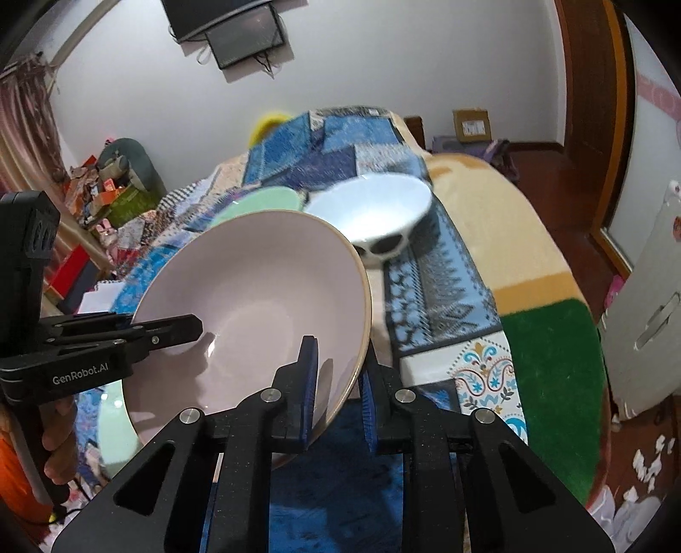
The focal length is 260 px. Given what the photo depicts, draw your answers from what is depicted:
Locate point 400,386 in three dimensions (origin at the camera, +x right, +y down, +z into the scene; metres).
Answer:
(0.023, 0.036, 0.084)

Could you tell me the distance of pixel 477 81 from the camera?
3.649 ft

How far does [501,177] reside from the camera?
26.7cm

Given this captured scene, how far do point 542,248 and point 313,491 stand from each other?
284 mm

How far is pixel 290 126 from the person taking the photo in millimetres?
723

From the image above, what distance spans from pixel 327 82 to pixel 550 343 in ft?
5.257

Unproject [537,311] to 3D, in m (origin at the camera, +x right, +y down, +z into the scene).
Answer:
(0.165, 0.023, 0.165)

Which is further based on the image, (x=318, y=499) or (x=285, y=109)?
(x=285, y=109)

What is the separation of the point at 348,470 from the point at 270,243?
0.540ft

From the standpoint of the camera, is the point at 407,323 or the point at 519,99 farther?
the point at 519,99

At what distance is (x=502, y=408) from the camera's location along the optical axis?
0.135m

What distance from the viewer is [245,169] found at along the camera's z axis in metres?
0.785

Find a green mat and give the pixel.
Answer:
(553, 362)

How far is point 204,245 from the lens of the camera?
0.176m

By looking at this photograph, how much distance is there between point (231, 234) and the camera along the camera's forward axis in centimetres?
17.7

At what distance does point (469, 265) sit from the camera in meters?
0.223

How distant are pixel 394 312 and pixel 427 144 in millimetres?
1648

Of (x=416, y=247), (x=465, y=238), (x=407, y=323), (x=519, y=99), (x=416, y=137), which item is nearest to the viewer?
(x=407, y=323)
